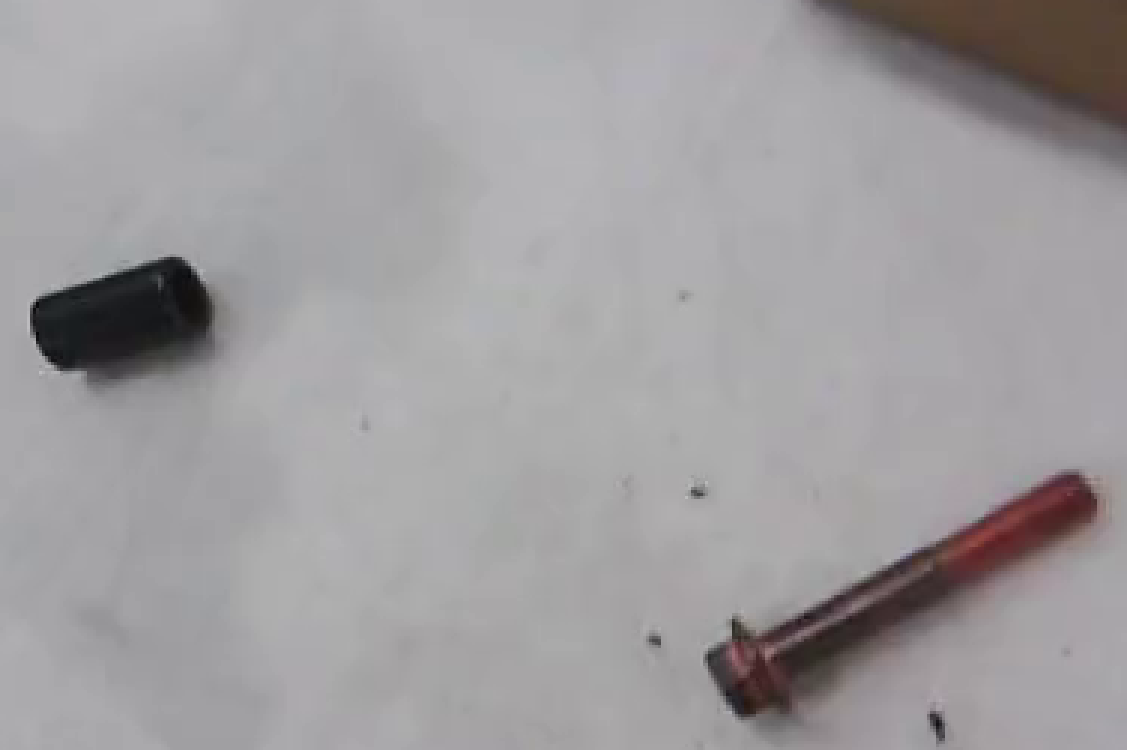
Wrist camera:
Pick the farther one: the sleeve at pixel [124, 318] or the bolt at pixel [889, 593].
the sleeve
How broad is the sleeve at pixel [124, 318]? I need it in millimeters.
18 millimeters
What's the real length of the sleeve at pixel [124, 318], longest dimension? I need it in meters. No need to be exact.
0.04 meters
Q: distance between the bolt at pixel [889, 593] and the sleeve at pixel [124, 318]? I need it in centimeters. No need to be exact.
17 centimeters
